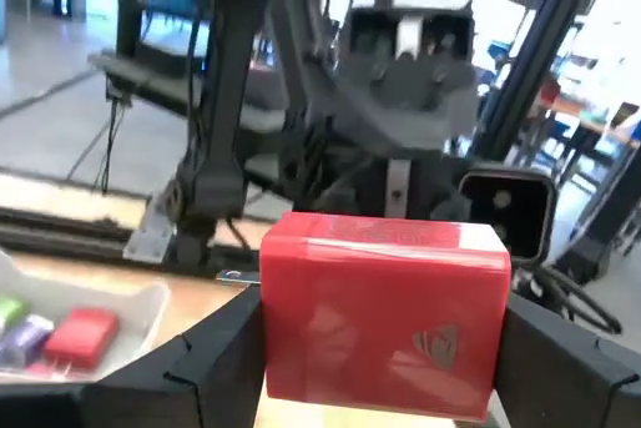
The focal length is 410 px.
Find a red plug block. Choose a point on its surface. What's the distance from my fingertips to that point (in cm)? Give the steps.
Where the fingertips would meet: at (372, 299), depth ≈ 11.0 cm
Red plug block: at (80, 338), depth ≈ 38.8 cm
Ahead = object depth − fingertip depth = 38.8 − 11.0 = 27.8 cm
Right of the fingertips ≈ -25.7 cm
Down from the fingertips ≈ 8.8 cm
Distance = √(ahead² + right² + down²) = √(27.8² + (-25.7)² + 8.8²) = 38.9 cm
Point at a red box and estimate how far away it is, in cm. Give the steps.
Pixel: (385, 287)
Edge pixels: (264, 303), (500, 324)
Size in pixels = √((500 − 264)² + (324 − 303)²) = 237 px
True size ≈ 5.3 cm
Distance from the camera = focal length × true size / size in pixels = 410 × 5.3 / 237 = 9.2 cm
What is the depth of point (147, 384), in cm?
5.8
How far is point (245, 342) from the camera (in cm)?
8.1
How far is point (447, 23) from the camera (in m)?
0.171
